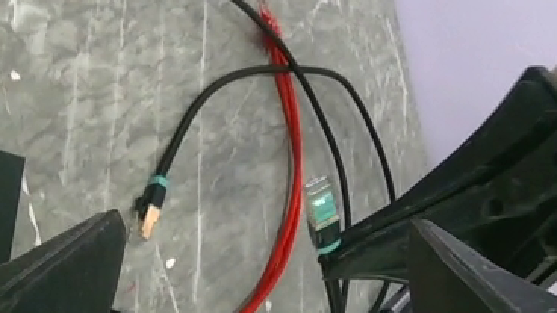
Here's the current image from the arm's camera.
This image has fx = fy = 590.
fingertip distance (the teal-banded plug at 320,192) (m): 0.094
